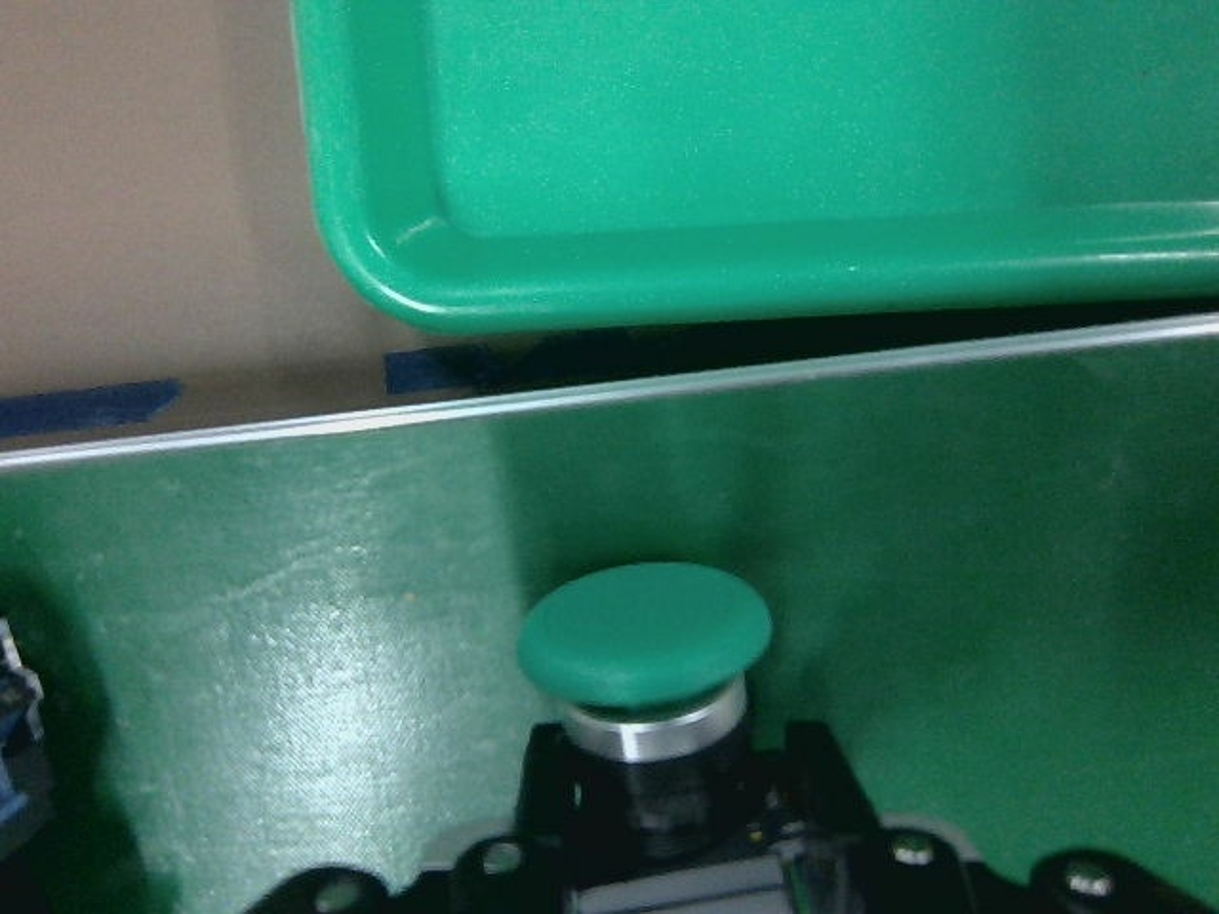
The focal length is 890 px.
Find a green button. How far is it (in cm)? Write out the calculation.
Position in the image: (633, 636)
Endpoints: (520, 635), (768, 635)
Apparent size = 768 − 520 = 248 px
Physical size ≈ 3.8 cm
Depth = focal length × physical size ÷ apparent size = 890 × 3.8 ÷ 248 = 13.6 cm
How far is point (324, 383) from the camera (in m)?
0.219
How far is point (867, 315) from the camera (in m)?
0.199
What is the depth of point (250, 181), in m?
0.211
